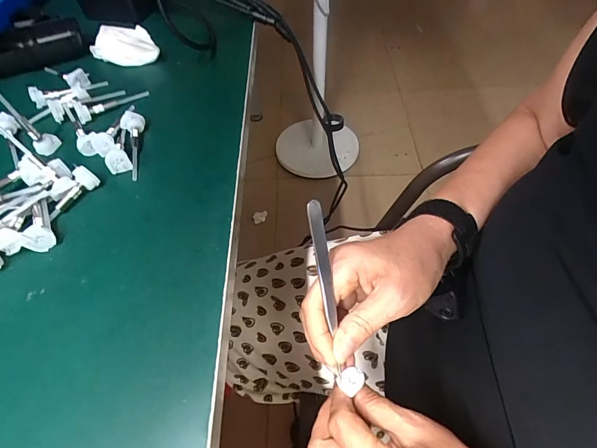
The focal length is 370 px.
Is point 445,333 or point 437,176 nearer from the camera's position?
point 445,333

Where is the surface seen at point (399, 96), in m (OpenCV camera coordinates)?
(0.378, -0.477, 1.391)

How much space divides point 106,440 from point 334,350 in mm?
139

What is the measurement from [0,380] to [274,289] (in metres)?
0.32

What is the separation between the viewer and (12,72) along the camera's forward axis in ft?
1.22

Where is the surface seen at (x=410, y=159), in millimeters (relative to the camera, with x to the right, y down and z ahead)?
(381, -220, 1257)

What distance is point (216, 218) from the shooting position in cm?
26.5

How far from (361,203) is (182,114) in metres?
0.93

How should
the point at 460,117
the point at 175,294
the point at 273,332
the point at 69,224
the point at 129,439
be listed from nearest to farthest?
the point at 129,439 → the point at 175,294 → the point at 69,224 → the point at 273,332 → the point at 460,117

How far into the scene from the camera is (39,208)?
0.26 m

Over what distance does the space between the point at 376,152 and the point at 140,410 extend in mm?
1153

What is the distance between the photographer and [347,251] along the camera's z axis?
26.1cm

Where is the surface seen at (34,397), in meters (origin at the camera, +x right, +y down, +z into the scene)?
(-0.139, 0.091, 0.194)

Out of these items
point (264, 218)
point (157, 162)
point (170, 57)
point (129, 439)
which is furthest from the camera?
point (264, 218)

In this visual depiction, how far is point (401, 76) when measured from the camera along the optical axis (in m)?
1.42

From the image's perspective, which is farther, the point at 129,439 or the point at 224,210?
the point at 224,210

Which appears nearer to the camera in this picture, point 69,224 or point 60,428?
point 60,428

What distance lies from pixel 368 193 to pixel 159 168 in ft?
3.20

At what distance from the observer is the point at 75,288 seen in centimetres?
23.6

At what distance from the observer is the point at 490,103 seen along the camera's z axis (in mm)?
1483

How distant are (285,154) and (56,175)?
932mm

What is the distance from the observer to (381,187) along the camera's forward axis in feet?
3.98

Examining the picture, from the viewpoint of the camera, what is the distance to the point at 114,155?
0.938 feet
